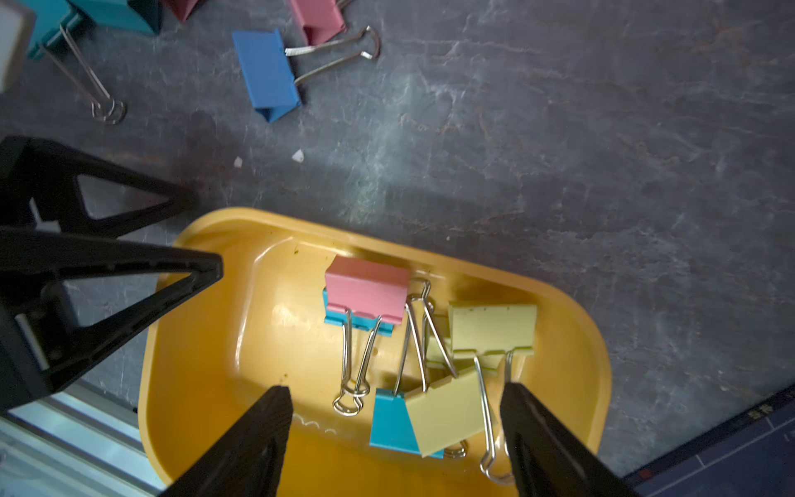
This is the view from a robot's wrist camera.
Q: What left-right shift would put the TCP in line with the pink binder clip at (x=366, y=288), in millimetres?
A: 18 mm to the left.
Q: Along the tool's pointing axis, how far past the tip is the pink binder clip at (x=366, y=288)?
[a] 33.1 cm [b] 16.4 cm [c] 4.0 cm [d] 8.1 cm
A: [d]
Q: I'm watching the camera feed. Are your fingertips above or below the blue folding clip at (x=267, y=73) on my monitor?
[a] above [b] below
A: [b]
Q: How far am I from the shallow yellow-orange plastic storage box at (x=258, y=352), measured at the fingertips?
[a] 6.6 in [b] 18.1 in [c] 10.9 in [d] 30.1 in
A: [a]
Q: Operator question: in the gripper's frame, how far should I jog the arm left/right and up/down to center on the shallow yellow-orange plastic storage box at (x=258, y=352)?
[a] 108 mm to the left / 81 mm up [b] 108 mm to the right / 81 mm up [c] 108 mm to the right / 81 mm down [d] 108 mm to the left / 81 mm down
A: [d]
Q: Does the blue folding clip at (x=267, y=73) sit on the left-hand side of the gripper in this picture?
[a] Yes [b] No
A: [a]
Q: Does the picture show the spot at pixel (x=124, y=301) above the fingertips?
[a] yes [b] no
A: [a]
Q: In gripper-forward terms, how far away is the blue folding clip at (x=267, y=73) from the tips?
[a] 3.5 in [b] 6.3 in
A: [b]
